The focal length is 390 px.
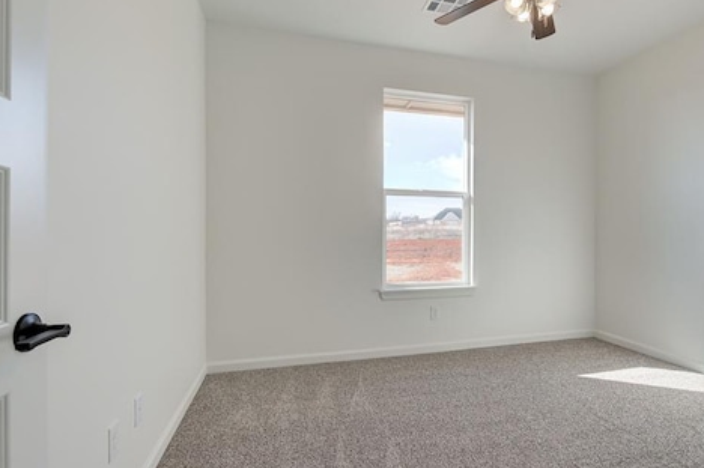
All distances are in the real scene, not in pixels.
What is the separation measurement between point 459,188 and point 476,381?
1.75m

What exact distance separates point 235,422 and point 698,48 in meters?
4.25

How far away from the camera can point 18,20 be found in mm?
776

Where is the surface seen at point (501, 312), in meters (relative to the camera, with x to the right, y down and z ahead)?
(1.47, 0.76, 3.64)

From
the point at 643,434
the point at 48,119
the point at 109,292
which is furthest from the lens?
the point at 643,434

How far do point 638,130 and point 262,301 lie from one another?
12.0 feet

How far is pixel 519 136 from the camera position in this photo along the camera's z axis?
3698 mm

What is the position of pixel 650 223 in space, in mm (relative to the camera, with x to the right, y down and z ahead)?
(2687, -97, 3213)

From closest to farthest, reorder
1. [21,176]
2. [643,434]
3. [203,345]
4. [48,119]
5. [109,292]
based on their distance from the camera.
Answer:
[21,176] → [48,119] → [109,292] → [643,434] → [203,345]

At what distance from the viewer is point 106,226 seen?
58.0 inches

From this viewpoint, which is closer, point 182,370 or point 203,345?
point 182,370

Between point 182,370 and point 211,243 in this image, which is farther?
point 211,243

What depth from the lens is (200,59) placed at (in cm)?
302

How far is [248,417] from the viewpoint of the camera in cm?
239

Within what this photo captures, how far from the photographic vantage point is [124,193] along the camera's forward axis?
5.32 ft

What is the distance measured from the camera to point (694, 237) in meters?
2.84

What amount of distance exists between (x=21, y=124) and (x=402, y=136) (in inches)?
120

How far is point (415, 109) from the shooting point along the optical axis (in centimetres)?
360

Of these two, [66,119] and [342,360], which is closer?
[66,119]

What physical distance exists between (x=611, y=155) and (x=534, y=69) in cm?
115

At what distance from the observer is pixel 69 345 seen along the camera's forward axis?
49.1 inches

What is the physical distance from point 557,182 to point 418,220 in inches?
60.1

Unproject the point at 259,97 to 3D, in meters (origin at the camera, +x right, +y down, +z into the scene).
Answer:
(-0.70, -1.09, 3.25)
